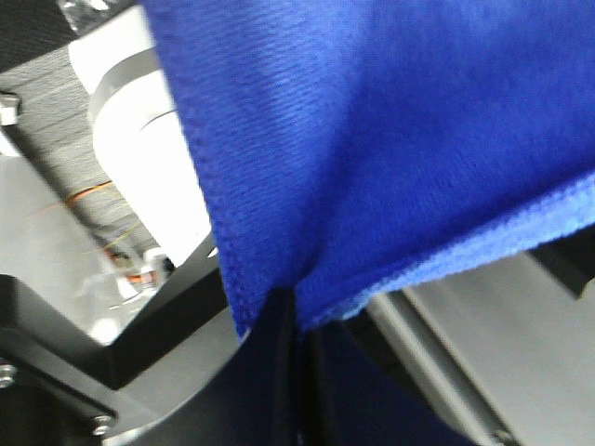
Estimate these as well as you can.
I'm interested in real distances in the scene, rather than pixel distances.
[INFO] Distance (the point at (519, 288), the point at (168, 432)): 33.8 centimetres
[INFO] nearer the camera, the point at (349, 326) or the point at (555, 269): The point at (555, 269)
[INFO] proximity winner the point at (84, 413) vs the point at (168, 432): The point at (168, 432)
